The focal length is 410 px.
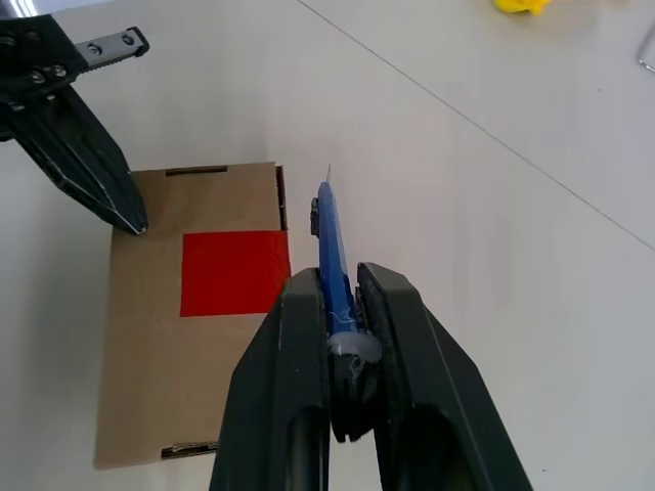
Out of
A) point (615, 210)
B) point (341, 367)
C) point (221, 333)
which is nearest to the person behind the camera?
point (341, 367)

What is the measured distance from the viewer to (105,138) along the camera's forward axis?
7.29 inches

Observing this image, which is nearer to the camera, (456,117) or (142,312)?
(142,312)

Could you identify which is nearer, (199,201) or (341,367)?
(341,367)

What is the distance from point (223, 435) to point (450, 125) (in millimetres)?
322

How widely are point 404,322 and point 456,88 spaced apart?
328 millimetres

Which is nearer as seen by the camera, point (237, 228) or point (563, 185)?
point (237, 228)

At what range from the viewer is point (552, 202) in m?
0.31

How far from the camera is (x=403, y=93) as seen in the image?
0.34m

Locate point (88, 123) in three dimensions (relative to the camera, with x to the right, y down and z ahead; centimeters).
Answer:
(-10.5, -5.5, 18.0)

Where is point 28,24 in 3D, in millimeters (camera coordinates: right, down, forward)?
(-122, -92, 166)

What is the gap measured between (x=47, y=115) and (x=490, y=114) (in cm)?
31.3

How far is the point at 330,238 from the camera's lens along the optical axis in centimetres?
9.9

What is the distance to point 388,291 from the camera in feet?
0.25

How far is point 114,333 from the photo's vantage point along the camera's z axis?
0.564ft

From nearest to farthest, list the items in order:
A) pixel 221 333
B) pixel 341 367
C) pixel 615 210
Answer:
pixel 341 367 < pixel 221 333 < pixel 615 210

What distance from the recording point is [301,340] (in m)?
0.07

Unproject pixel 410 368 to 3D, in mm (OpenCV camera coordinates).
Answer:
(14, 19, 61)

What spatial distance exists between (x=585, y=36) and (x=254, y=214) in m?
0.39

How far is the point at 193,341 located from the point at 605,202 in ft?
1.05

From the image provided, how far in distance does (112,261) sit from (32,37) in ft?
0.33

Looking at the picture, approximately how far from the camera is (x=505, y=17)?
0.38 m

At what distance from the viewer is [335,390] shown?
66 millimetres
